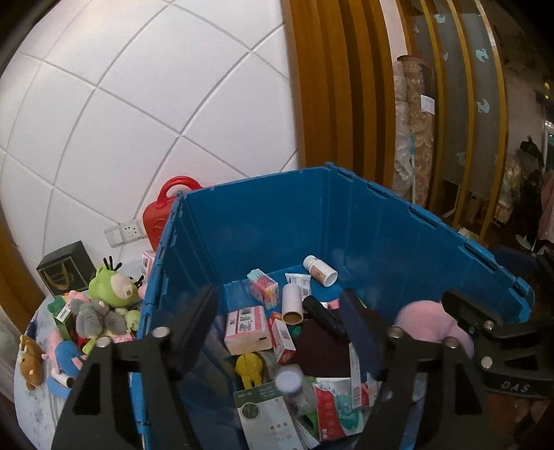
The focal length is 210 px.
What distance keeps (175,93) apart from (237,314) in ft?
2.368

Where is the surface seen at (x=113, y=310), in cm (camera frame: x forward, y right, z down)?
(42.7, -44.0, 20.8)

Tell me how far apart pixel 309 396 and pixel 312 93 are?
0.844 metres

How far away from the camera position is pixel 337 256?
1.846ft

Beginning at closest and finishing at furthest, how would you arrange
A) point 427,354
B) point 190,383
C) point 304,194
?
point 427,354 → point 190,383 → point 304,194

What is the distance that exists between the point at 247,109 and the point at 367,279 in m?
0.685

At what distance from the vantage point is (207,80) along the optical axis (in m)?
0.578

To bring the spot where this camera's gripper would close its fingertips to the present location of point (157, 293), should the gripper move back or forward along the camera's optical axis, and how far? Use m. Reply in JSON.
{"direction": "forward", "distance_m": 0.061}

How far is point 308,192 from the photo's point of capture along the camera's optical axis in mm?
563

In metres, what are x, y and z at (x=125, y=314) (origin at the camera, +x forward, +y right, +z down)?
(0.443, -0.408, 0.218)

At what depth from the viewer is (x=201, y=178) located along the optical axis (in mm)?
741

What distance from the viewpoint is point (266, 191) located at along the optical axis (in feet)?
1.742

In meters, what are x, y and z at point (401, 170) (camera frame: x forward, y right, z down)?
(0.873, 0.612, -0.309)

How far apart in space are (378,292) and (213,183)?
661 millimetres

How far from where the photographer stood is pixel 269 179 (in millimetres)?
520

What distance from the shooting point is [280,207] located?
1.837 ft

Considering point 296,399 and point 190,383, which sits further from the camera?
point 296,399

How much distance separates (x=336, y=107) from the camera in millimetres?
651

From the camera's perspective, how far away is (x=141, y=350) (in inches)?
2.41

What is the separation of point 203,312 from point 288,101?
0.844 metres

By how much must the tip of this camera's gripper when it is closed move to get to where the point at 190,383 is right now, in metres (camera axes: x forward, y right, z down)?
(0.034, -0.086, 0.116)

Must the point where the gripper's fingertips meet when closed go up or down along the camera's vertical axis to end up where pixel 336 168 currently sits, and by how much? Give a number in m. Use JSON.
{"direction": "up", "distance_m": 0.195}

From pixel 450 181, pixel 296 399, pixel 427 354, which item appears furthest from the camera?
pixel 450 181

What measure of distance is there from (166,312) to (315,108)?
75.9 centimetres

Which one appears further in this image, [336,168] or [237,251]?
[237,251]

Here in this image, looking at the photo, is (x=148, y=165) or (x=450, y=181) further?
(x=450, y=181)

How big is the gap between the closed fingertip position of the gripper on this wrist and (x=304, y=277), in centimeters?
46.4
